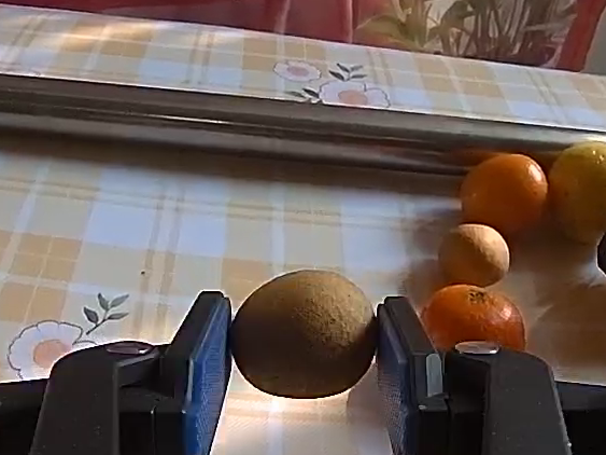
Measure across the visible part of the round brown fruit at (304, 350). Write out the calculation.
Real size: about 2.4 cm
Edges: (304, 270), (304, 399)
Size in pixels = 399 - 270 = 129 px
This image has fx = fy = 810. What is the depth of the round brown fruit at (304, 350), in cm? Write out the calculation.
Depth = focal length * real size / size in pixels = 810 * 2.4 / 129 = 15.1 cm
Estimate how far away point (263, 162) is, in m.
0.373
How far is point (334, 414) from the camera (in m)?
0.256
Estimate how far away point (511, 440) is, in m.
0.080
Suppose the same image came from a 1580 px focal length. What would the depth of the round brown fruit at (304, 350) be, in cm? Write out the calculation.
Depth = focal length * real size / size in pixels = 1580 * 2.4 / 129 = 29.4 cm
